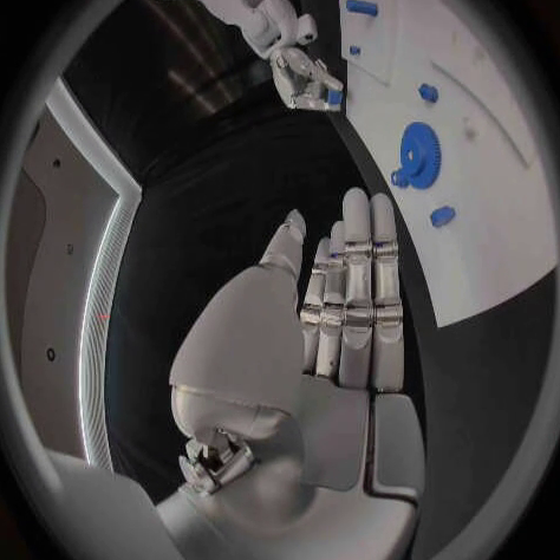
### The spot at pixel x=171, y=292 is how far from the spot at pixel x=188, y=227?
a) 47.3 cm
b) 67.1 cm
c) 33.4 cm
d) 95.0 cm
c

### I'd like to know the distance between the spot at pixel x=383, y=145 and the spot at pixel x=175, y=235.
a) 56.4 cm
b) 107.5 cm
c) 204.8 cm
b

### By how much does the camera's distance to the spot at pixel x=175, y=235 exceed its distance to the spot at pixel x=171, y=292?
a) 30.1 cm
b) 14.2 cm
b

